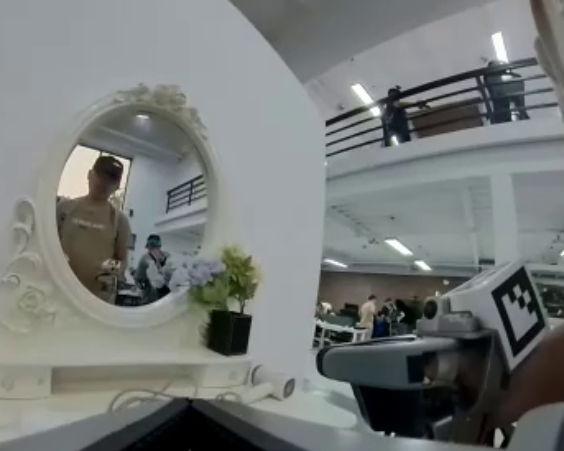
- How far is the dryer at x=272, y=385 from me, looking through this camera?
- About 60.7 centimetres from the camera.
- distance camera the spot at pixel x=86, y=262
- Roughly 48.3 centimetres.
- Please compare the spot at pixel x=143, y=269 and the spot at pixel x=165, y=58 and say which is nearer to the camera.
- It's the spot at pixel x=143, y=269.
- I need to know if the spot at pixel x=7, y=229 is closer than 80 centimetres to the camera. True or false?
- true
